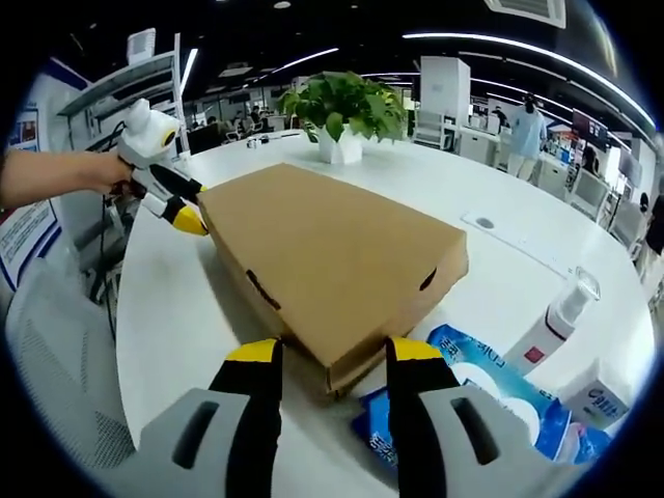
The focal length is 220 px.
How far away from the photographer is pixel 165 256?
29.7 cm

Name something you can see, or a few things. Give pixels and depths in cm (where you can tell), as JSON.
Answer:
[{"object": "shoe box", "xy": [322, 255], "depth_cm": 14.1}, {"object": "small white carton", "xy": [597, 399]}, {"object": "pump bottle", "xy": [555, 315]}, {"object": "blue wipes pack", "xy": [527, 392]}, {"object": "grey mesh chair", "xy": [51, 354]}]

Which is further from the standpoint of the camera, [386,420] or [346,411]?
[346,411]

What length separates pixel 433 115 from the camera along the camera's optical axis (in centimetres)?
247.9

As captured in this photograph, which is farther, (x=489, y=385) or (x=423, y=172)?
(x=423, y=172)

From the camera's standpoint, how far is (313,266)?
13.3 cm

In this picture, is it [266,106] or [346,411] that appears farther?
[266,106]

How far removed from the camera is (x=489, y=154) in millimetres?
2111

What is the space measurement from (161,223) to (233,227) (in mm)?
393

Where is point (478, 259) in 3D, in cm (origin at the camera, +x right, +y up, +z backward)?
(21.0, -2.1, -26.5)

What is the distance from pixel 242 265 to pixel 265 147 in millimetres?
1009

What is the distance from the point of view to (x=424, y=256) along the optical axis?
135 mm

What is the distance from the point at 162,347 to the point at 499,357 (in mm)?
326

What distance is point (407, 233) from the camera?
0.16m

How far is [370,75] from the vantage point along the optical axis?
4.64 metres

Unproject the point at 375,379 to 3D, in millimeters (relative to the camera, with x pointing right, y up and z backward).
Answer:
(35, -111, -155)

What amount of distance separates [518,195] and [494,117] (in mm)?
4752

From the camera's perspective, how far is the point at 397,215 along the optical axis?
0.589ft
